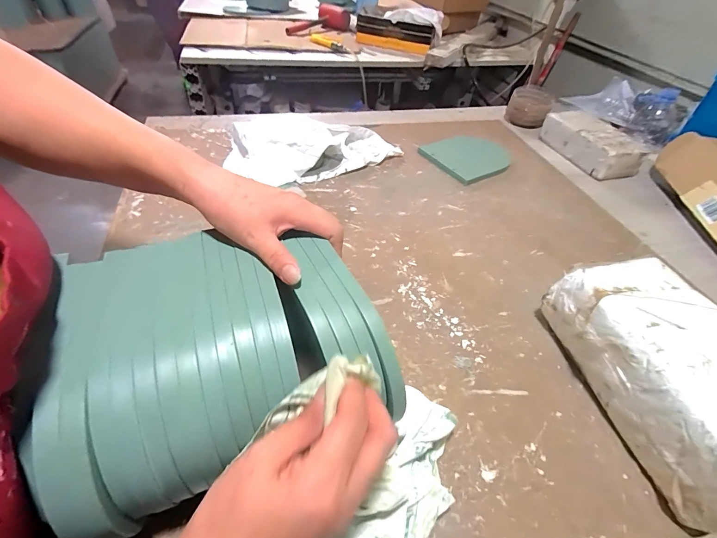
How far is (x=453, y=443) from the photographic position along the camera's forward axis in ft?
1.136

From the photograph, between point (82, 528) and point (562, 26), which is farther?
point (562, 26)

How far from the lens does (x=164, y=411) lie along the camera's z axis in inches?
8.66

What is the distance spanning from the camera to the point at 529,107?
0.886 m

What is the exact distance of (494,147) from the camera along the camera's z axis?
31.64 inches

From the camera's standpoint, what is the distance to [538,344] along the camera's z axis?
1.436 ft

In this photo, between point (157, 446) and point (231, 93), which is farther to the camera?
point (231, 93)

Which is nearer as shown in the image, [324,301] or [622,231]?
[324,301]

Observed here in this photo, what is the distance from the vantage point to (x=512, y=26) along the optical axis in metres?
1.678

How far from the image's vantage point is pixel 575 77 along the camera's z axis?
4.332 ft

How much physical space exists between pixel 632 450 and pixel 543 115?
31.27 inches

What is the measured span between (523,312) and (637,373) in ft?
0.505

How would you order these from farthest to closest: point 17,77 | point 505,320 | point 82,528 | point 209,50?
point 209,50, point 505,320, point 17,77, point 82,528

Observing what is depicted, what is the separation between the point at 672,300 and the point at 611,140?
0.540 metres

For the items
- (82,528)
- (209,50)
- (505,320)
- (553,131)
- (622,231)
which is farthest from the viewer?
(209,50)

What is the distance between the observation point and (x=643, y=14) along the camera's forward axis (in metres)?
1.114

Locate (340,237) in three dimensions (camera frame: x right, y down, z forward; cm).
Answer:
(-1.7, -2.8, 31.9)

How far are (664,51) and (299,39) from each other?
1318 millimetres

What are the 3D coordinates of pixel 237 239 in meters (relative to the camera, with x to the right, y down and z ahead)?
(-0.100, -0.025, 0.289)

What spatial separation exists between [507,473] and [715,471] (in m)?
0.154

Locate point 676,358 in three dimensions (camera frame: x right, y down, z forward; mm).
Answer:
(281, 79, 309)

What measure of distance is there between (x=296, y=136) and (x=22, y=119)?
41.9cm

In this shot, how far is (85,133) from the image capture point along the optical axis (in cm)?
27.6
